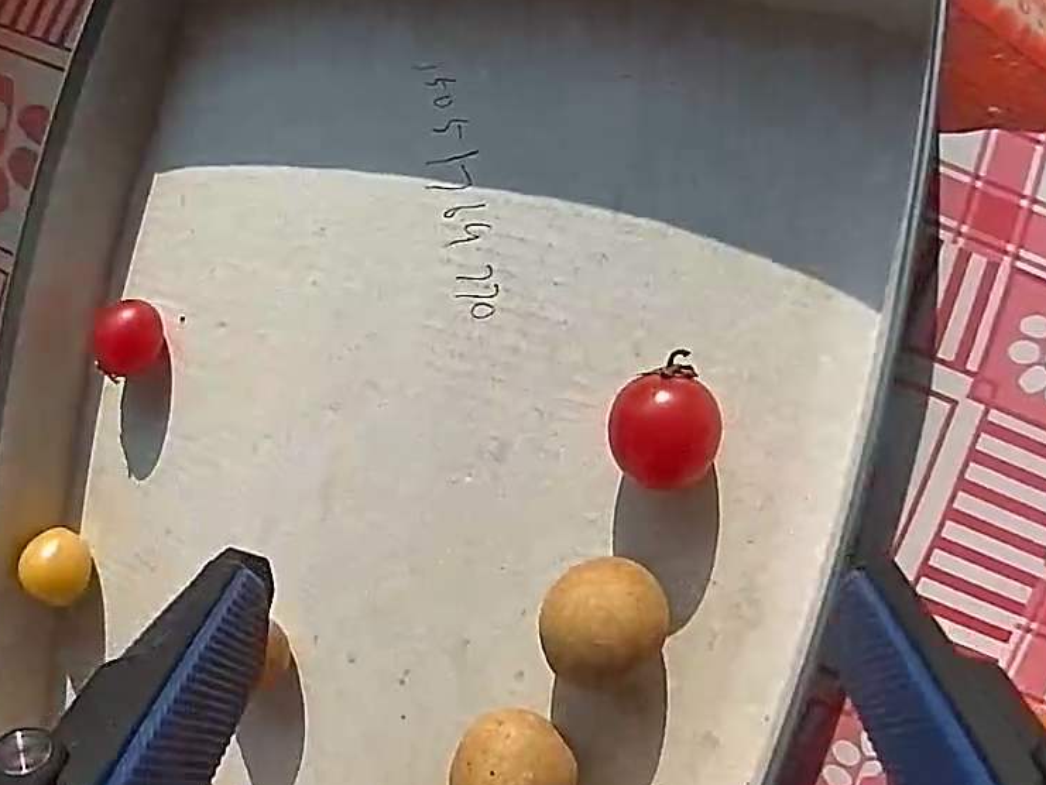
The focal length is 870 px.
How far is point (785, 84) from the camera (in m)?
0.17
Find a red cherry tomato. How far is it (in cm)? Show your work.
Location: (666, 429)
Opposite edges: (635, 379), (696, 480)
Span in pixels = sqrt((696 - 635)**2 + (480 - 379)**2) = 118 px
Actual span ~ 2.2 cm
Distance from the camera = focal length * actual span / span in pixels = 870 * 2.2 / 118 = 16.2 cm
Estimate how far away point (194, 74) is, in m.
0.22
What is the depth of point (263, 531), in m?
0.20
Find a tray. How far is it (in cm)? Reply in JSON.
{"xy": [690, 92], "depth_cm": 17.8}
